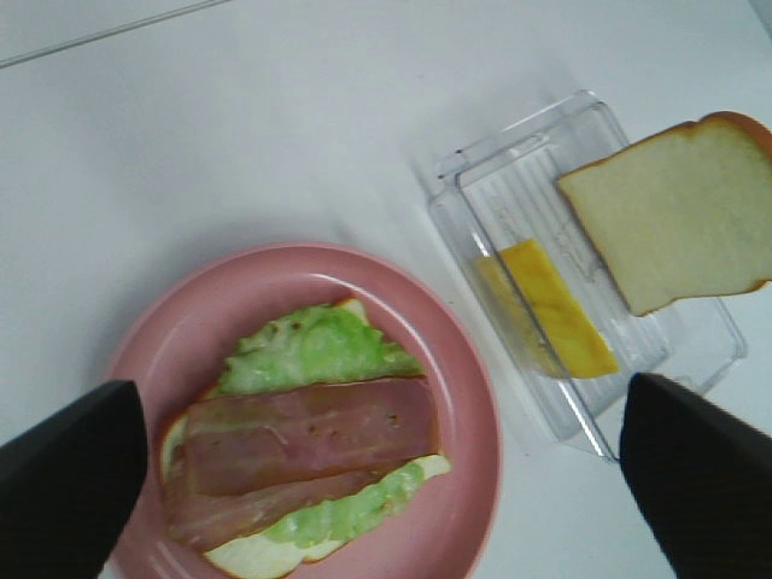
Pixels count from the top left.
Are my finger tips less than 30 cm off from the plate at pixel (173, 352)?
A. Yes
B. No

A

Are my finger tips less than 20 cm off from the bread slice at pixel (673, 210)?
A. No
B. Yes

A

